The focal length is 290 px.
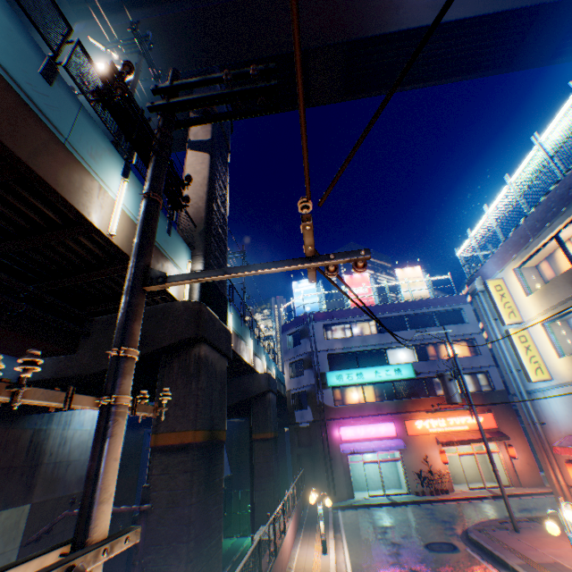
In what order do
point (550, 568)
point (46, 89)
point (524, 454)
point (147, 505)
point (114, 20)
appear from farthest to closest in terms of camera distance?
point (524, 454) → point (114, 20) → point (550, 568) → point (147, 505) → point (46, 89)

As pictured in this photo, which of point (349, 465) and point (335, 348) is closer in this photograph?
point (349, 465)

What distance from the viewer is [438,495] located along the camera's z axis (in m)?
20.8

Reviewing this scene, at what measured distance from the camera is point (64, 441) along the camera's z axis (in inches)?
583

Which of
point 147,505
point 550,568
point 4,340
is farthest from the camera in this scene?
point 550,568

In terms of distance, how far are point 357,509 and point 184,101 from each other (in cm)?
2497

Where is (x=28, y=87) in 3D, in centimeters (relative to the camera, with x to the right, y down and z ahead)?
(-473, -365, 525)

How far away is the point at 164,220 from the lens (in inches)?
391

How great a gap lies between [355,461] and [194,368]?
20.2 m

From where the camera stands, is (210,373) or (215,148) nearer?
(210,373)

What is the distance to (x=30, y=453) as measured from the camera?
13062mm

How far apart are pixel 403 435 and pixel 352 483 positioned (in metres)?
5.66

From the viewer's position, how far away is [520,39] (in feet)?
60.5

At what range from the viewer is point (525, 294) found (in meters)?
14.0

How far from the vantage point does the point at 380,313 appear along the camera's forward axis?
28531mm

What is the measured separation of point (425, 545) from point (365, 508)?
7873mm

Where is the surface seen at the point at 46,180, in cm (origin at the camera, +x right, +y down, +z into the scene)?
(-454, -201, 543)

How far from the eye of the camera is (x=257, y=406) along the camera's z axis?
21688mm

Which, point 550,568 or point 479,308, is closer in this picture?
point 550,568

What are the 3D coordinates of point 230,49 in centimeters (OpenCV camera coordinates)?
(-316, -1337, 1617)

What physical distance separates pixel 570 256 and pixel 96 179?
17.8 m

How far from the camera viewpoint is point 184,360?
973cm

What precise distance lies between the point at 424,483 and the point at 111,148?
93.3 ft
